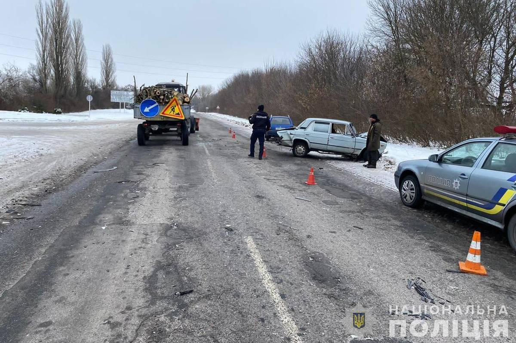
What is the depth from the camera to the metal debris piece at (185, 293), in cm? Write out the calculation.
Edge pixels: (175, 294), (193, 291)
True size across the line of sight ≈ 18.9 cm
Size in the image = √((193 − 175)² + (294 − 291)²) = 18 px
Focal length ≈ 360 px
Distance from the camera = focal length × true size / size in the image = 360 × 18.9 / 18 = 378.0 cm
